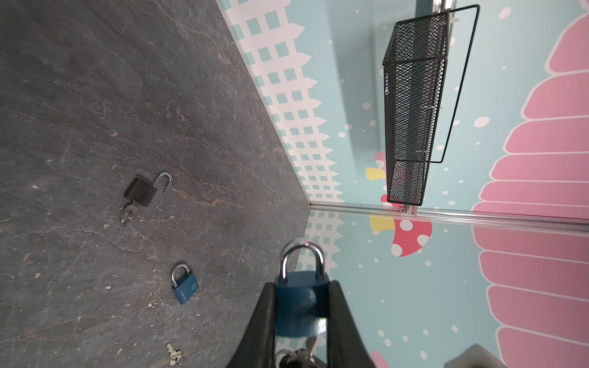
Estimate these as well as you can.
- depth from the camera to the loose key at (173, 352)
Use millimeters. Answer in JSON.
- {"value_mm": 354}
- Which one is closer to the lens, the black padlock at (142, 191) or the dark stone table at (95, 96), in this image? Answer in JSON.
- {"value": "dark stone table"}
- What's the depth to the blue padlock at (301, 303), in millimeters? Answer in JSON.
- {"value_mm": 82}
